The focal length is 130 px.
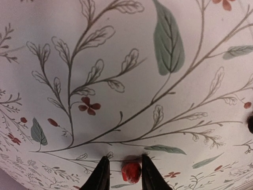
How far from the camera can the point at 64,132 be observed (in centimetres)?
8.5

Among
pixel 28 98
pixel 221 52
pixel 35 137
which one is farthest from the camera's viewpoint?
pixel 35 137

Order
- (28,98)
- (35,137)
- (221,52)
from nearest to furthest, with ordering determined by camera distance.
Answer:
(221,52), (28,98), (35,137)

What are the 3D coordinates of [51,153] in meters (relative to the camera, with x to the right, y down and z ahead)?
(-0.068, 0.056, 0.104)

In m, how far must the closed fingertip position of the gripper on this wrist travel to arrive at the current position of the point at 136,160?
0.008

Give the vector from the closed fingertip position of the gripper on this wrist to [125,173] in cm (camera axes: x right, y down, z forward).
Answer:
(0.0, 1.5, 0.6)

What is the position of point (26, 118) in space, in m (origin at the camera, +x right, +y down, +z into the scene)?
(-0.076, 0.019, 0.083)

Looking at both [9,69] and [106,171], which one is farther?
[106,171]

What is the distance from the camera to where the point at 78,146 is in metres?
0.092

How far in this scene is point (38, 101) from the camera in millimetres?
73

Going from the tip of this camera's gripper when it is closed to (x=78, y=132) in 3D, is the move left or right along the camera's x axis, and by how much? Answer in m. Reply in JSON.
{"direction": "left", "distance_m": 0.031}

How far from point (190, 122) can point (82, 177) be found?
12.4 cm

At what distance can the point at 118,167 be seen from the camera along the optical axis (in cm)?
10.4

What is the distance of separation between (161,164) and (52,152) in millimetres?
96

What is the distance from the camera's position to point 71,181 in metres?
0.136

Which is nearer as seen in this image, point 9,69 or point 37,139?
point 9,69

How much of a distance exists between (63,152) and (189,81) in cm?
10.9

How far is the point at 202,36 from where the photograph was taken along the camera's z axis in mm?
49

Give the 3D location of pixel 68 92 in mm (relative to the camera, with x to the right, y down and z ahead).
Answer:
(-30, 0, 68)

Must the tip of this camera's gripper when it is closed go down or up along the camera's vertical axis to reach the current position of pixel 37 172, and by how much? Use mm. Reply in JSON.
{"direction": "down", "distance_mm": 62}

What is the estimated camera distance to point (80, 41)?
0.177ft

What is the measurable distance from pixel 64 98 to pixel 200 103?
75 millimetres

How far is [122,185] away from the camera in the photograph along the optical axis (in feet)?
0.411

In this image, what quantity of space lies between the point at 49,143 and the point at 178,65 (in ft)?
0.360

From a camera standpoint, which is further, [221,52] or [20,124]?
[20,124]

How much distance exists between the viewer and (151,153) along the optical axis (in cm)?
9.0

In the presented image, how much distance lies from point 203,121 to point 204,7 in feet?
0.207
